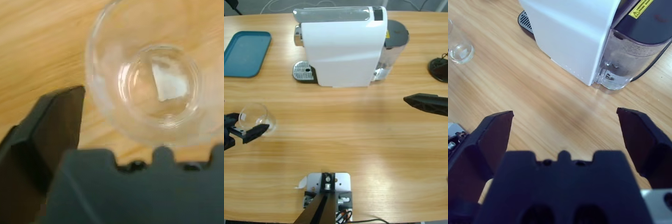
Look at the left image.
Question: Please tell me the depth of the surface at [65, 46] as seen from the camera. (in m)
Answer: I'd estimate 0.179 m.

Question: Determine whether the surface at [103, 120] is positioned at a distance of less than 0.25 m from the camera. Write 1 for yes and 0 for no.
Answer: 1

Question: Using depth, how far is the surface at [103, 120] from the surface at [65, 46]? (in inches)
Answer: Just about 2.6 in.

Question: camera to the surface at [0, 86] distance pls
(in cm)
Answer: Looks like 18.6 cm.

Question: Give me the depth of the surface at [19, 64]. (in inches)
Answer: Looks like 7.2 in.

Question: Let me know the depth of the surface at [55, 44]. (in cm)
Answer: Its depth is about 18.0 cm.

